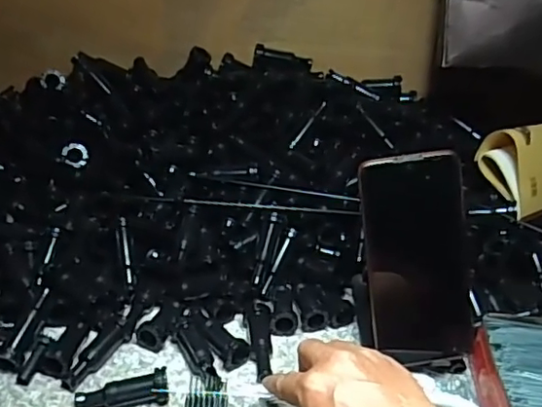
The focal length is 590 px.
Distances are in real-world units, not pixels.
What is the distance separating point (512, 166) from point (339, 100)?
18.9cm

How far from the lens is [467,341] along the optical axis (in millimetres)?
468

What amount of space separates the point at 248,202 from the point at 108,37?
28.6cm

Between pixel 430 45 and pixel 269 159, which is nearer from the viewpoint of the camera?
pixel 269 159

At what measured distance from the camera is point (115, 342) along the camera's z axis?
19.07 inches

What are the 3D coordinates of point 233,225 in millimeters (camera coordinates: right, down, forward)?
(-35, 20, 553)

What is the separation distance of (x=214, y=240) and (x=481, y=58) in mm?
310

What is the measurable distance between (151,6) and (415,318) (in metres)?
0.453

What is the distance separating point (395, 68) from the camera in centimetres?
68.8

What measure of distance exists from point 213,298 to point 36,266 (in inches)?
6.47

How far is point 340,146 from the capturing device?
61.5 centimetres

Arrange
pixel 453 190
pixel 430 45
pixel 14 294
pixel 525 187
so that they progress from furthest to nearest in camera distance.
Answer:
pixel 430 45 > pixel 525 187 > pixel 14 294 > pixel 453 190

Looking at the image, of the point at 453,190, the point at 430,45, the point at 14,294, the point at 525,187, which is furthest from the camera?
the point at 430,45

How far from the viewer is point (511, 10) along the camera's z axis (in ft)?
1.807

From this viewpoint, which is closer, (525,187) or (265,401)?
(265,401)

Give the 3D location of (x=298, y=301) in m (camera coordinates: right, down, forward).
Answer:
(0.025, 0.089, 0.535)

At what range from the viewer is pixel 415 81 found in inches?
27.33

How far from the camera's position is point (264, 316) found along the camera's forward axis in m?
0.504

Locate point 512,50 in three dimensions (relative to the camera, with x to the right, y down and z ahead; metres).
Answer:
(0.231, -0.147, 0.560)

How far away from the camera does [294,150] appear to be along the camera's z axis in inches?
23.78

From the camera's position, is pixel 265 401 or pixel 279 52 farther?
pixel 279 52

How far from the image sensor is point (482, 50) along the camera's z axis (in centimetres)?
56.4

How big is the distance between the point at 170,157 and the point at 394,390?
0.327m
